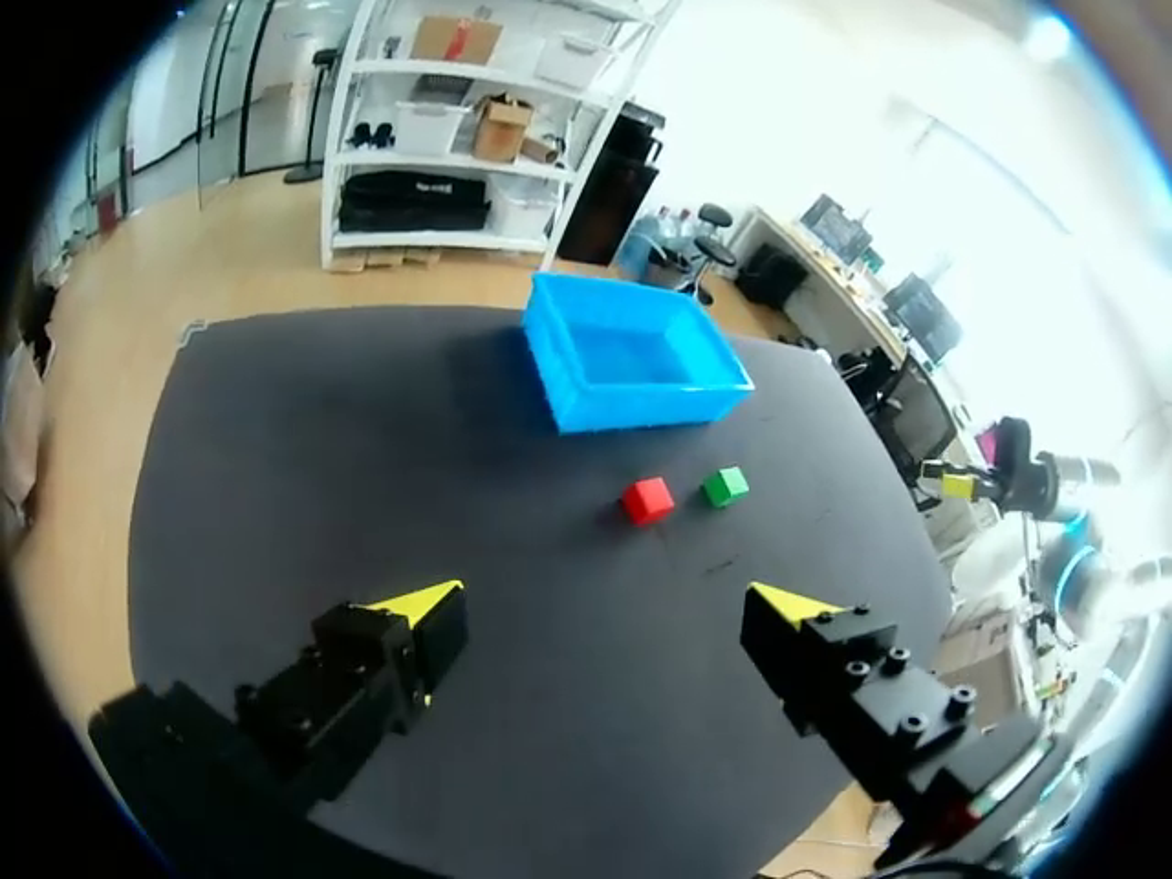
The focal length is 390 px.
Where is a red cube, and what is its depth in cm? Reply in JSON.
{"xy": [645, 499], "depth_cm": 32.0}
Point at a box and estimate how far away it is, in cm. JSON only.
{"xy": [630, 394], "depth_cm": 33.8}
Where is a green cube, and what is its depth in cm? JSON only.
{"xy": [726, 484], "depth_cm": 37.2}
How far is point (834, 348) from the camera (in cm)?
250.3
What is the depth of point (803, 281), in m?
2.622
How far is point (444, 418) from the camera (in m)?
0.320
